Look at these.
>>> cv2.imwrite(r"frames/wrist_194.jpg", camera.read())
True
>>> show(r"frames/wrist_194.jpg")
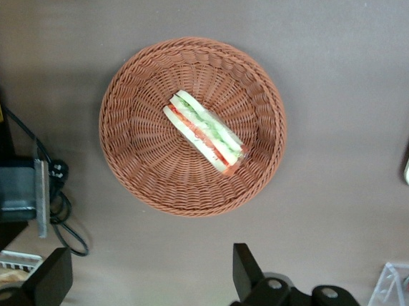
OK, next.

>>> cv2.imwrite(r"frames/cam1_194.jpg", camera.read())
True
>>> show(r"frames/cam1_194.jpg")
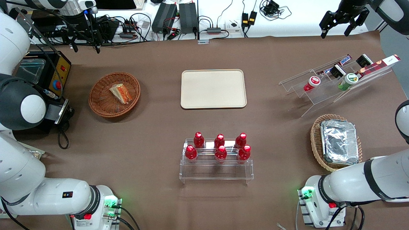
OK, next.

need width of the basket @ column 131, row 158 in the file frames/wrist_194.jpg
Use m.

~0.29 m.

